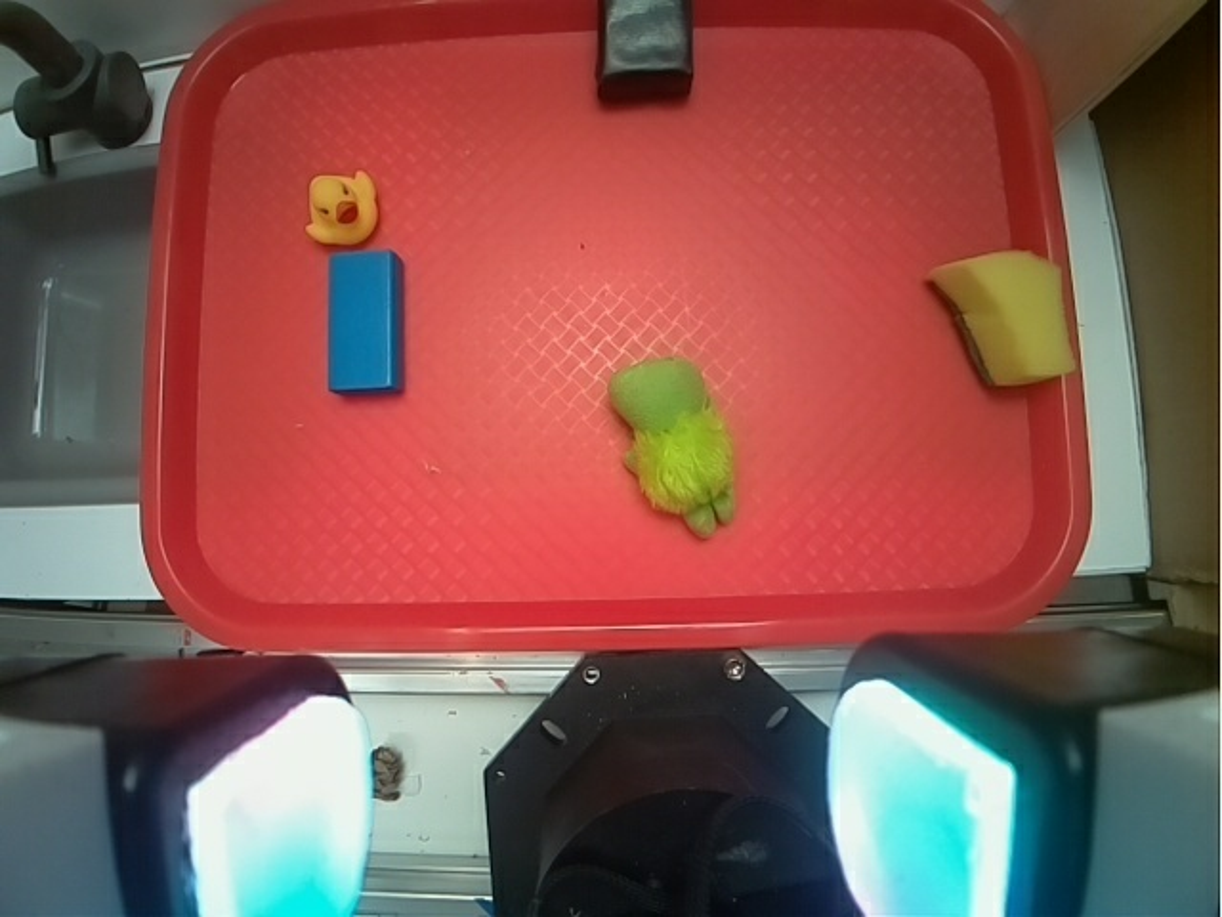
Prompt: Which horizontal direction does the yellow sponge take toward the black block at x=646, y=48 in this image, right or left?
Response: left

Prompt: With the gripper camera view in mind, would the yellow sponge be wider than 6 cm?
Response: no

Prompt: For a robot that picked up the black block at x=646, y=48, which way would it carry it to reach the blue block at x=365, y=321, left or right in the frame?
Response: left

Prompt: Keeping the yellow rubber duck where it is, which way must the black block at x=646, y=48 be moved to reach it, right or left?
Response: left

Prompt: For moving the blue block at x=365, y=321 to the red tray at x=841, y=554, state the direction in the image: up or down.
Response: down

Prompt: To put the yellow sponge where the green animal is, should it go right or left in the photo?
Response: left

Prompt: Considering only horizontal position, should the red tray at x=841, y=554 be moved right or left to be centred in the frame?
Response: left

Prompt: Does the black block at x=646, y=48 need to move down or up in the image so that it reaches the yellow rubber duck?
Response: down

